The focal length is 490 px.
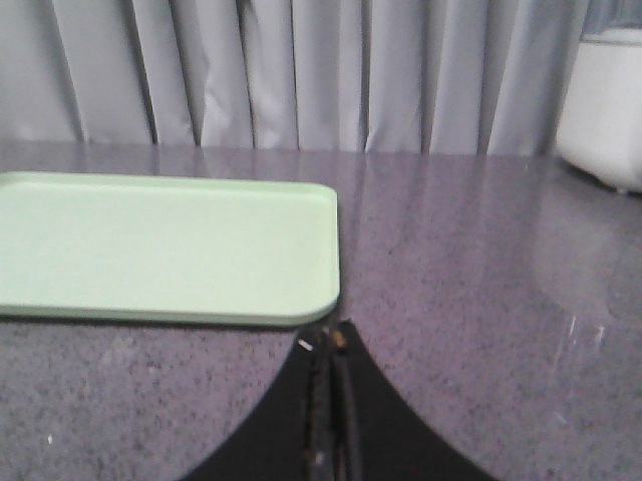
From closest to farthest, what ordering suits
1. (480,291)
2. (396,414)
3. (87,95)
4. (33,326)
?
(396,414) → (33,326) → (480,291) → (87,95)

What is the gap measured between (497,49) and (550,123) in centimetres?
14.1

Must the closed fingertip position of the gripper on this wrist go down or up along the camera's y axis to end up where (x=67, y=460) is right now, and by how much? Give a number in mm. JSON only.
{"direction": "down", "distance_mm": 69}

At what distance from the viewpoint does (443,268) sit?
39.4 cm

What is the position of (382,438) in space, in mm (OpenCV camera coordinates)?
(9, 29, 70)

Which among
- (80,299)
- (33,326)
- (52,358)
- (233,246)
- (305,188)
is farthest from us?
(305,188)

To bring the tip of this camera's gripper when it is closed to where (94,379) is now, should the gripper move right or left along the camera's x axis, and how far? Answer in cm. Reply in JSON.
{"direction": "left", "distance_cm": 12.1}

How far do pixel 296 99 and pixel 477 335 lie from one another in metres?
0.504

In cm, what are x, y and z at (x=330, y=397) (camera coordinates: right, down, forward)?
(0.2, 3.1, 9.1)

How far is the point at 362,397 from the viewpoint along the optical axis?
8.1 centimetres

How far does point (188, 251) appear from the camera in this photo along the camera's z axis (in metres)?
0.405

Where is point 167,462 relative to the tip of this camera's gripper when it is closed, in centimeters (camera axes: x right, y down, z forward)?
(-6.9, 7.0, 10.1)

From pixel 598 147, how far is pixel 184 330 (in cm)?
51.1

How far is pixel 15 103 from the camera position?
735 millimetres

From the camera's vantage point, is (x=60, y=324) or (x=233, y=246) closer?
(x=60, y=324)

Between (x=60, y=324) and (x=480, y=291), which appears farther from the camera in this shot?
(x=480, y=291)

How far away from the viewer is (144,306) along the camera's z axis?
32.8 centimetres

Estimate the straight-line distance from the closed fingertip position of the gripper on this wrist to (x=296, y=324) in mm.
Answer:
193

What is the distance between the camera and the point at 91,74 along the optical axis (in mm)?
713

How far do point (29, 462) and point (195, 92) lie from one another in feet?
1.986

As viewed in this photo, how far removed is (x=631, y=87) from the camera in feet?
1.734

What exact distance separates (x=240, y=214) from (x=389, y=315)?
212 millimetres

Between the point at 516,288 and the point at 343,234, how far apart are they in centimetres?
15.3

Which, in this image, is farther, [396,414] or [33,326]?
[33,326]

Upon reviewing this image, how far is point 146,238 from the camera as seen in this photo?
1.392 ft

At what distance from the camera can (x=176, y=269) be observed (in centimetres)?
37.6

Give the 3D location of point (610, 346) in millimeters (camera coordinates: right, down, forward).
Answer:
(178, 72, 304)
